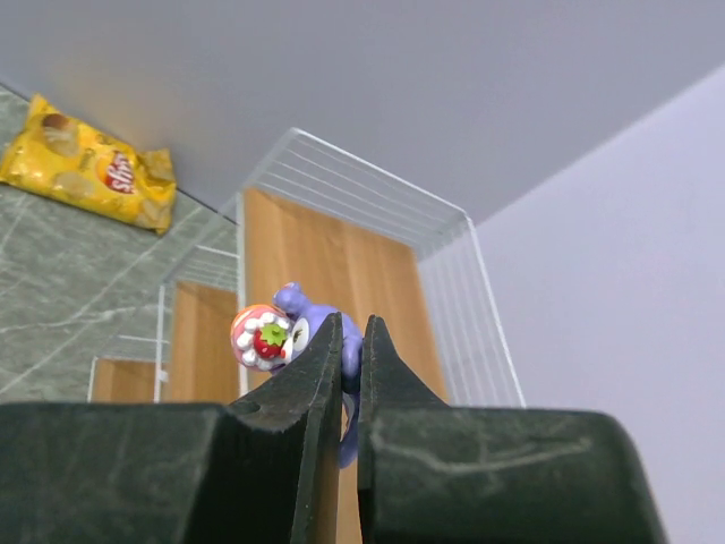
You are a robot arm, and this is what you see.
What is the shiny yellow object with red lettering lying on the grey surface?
It looks like a packet of snacks.
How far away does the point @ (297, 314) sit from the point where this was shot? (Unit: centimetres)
It's 17.9 centimeters away.
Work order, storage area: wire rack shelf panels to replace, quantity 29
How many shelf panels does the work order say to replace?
29 panels
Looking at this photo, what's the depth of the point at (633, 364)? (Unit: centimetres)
Roughly 46.9 centimeters from the viewpoint.
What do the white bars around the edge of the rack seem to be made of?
They seem to be made of white-coated metal wire.
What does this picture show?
A dark two-fingered gripper is at a small purple toy-like object in front of a white wire rack with wood-coloured shelves, with a yellow snack packet on a grey marbled surface nearby.
